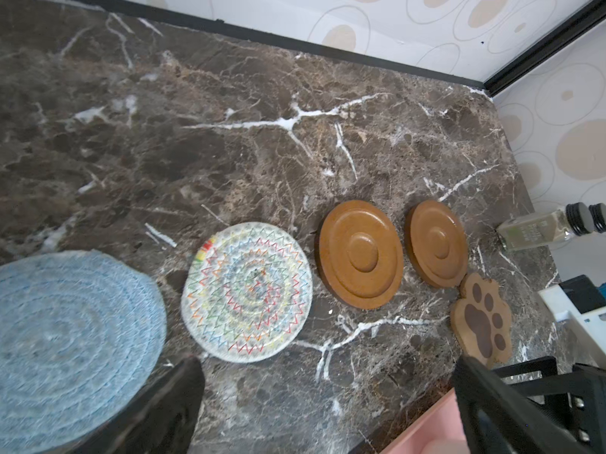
Question: Which is nearer to the fingertips of the gripper, the brown paw-shaped coaster @ (480,317) or the brown wooden rimmed disc @ (358,253)? Answer in JSON.
Answer: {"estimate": "brown wooden rimmed disc"}

Question: Which is nearer to the fingertips of the gripper, the blue-grey woven coaster @ (48,334) or the cream woven coaster @ (247,290)? Answer in JSON.
Answer: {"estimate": "cream woven coaster"}

